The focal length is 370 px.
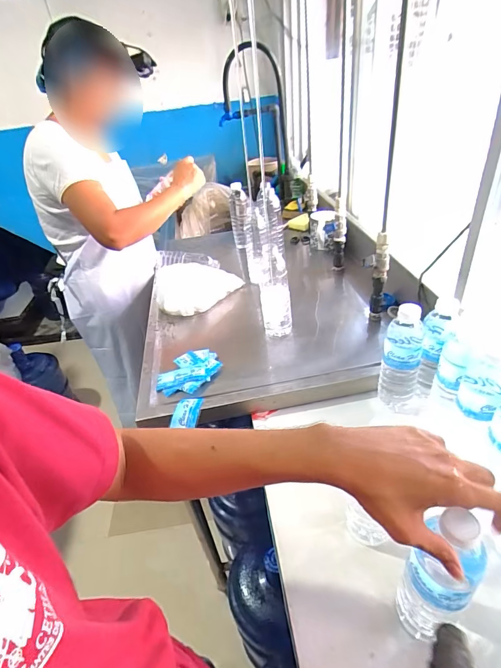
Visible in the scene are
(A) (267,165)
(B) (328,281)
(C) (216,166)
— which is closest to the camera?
(B) (328,281)

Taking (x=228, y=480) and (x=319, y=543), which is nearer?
(x=228, y=480)

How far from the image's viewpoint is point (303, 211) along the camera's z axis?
50.84 inches

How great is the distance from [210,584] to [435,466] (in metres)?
1.184

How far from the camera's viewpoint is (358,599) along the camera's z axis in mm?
449

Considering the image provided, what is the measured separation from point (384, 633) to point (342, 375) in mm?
389

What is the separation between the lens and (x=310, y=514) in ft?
1.765

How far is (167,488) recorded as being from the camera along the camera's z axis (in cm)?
35.6

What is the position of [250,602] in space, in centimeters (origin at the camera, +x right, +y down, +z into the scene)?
(0.1, 61.8, 85.5)

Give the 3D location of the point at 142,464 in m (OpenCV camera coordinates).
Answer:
(-0.103, 0.125, 0.357)

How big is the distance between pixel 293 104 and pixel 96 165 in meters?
1.451

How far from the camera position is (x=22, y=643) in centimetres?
17.8

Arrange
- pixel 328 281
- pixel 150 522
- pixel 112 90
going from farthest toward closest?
pixel 150 522 > pixel 328 281 > pixel 112 90

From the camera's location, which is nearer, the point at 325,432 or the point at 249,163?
the point at 325,432

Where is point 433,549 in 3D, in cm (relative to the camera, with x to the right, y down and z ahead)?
(14.6, 17.2, 29.7)

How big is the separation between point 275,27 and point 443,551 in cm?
181.9

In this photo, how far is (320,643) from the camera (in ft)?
1.380

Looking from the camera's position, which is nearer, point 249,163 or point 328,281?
point 328,281

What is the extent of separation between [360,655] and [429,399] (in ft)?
1.365

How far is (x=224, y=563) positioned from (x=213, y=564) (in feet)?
0.134

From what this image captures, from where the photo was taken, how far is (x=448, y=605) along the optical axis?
1.124 feet

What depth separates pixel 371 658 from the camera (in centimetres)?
40.6

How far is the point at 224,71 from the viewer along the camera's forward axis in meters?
1.367
